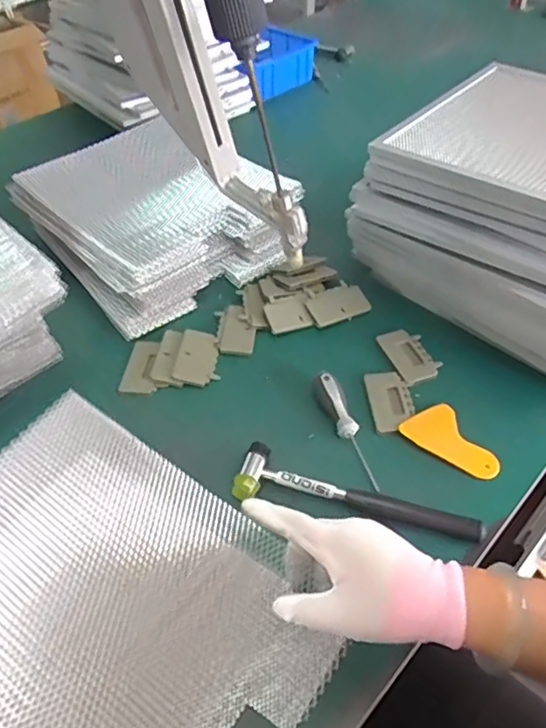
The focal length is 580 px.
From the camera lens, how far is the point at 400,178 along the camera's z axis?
0.64 metres

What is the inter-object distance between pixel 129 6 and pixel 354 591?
0.39 metres

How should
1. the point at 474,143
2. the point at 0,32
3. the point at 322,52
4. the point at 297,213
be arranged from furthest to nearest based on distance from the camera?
1. the point at 0,32
2. the point at 322,52
3. the point at 474,143
4. the point at 297,213

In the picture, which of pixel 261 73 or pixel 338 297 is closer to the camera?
pixel 338 297

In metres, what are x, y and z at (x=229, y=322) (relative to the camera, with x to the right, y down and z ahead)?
(-0.057, -0.054, 0.758)

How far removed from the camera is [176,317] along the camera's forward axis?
2.562 ft

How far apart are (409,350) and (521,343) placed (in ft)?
0.42

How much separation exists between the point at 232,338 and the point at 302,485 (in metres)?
0.24

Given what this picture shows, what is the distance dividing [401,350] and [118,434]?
0.36 metres

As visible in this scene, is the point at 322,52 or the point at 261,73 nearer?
the point at 261,73

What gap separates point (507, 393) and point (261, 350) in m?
0.32

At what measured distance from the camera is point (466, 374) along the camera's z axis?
0.75 meters

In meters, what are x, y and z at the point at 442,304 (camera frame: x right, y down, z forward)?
(0.214, -0.075, 0.733)

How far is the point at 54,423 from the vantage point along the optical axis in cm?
52.9

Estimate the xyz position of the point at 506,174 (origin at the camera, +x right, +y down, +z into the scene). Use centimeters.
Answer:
(37.5, -30.5, 93.4)

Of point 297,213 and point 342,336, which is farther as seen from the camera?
point 342,336

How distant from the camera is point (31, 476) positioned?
51.2cm

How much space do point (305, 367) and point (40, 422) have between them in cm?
31.6

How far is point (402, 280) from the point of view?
2.501ft

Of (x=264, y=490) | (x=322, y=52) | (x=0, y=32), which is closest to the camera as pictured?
(x=264, y=490)

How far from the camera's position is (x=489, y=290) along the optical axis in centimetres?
64.6

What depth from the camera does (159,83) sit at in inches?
13.58

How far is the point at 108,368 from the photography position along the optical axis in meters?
0.73
